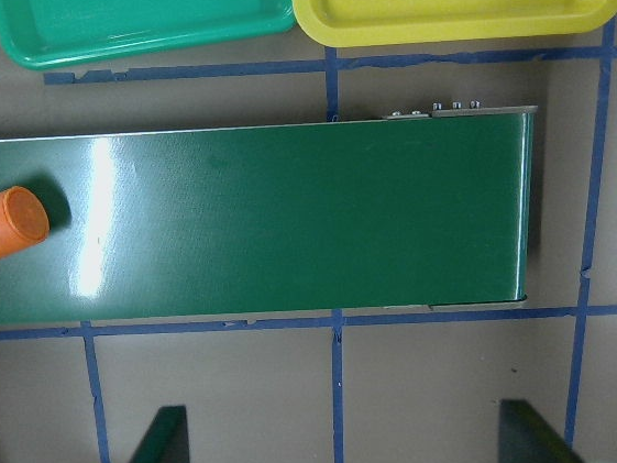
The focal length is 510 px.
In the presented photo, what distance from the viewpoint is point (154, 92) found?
0.44 m

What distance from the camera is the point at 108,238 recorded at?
16.06 inches

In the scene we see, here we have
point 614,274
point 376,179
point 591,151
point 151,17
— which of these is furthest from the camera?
point 614,274

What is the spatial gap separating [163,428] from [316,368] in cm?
39.9

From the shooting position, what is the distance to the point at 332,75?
1.450 feet

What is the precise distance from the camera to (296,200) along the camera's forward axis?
1.312 ft

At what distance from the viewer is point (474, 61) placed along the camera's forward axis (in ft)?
1.44

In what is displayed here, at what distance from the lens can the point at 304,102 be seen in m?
0.45

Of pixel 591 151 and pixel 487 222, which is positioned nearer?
pixel 487 222

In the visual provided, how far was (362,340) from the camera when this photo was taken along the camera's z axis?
20.01 inches

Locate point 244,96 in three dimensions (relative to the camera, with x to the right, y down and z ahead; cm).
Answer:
(-5.6, -11.8, 44.6)

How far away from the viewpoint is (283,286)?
0.42 meters

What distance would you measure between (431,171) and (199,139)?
7.05 inches

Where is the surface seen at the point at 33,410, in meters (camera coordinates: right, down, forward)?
(-0.285, 0.186, 0.526)

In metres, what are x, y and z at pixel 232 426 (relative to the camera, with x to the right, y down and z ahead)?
(-0.079, 0.203, 0.533)

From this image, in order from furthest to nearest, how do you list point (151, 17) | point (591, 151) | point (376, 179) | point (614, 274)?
1. point (614, 274)
2. point (591, 151)
3. point (151, 17)
4. point (376, 179)

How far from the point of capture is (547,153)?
1.514 feet

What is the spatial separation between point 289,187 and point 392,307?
13.0 centimetres

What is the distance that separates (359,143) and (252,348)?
239 millimetres

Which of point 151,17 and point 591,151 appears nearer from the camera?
point 151,17

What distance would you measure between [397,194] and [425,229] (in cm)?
3.7

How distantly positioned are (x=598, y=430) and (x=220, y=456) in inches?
15.76

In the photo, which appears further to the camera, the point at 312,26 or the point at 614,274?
the point at 614,274
